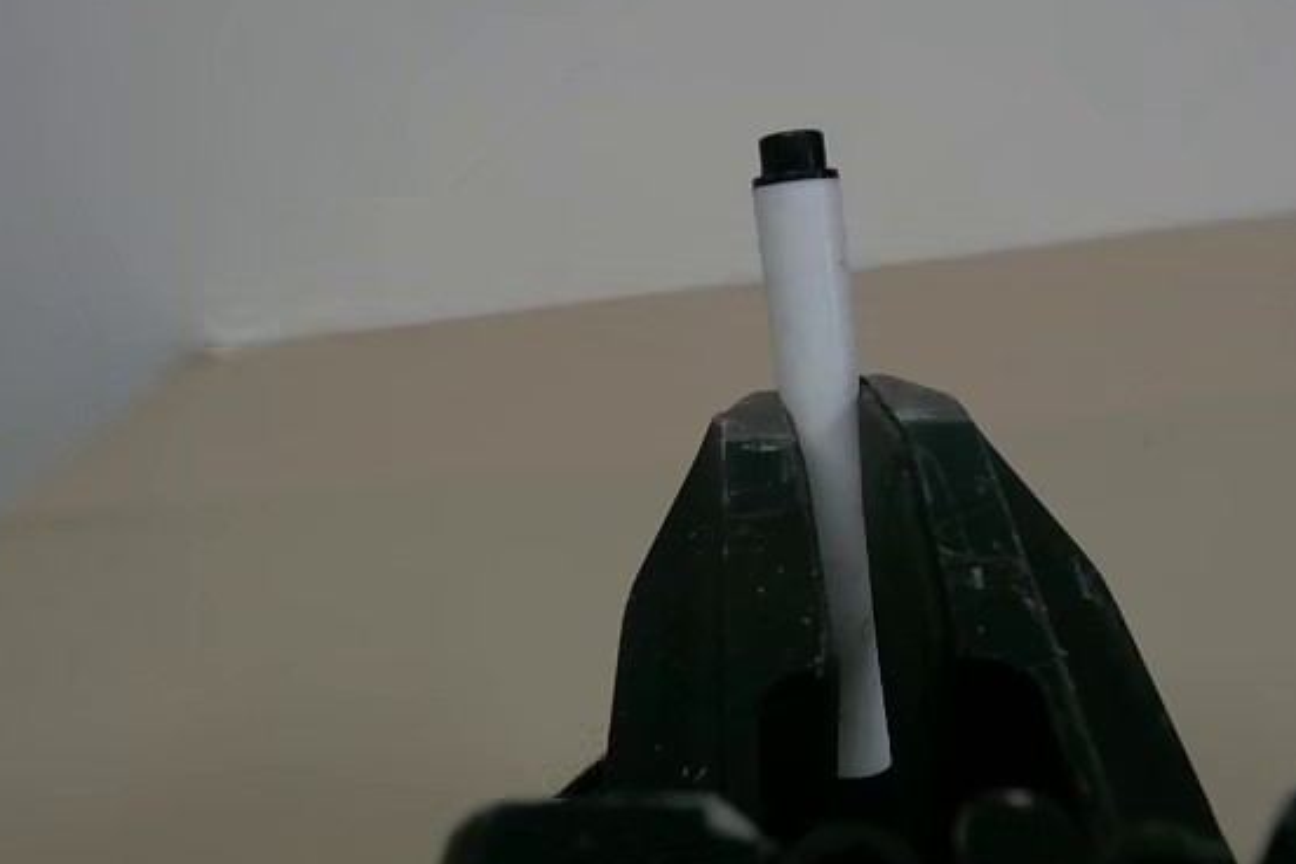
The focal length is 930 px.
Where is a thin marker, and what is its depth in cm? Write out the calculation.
Pixel: (801, 226)
Edge pixels: (790, 132), (856, 779)
Size in pixels = sqrt((856 - 790)**2 + (779 - 132)**2) = 650 px
Physical size ~ 6.4 cm
Depth = focal length * physical size / size in pixels = 930 * 6.4 / 650 = 9.2 cm
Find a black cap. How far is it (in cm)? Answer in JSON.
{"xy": [794, 151], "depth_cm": 9.4}
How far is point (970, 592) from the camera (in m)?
0.064
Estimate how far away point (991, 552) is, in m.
0.067
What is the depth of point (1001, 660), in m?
0.060
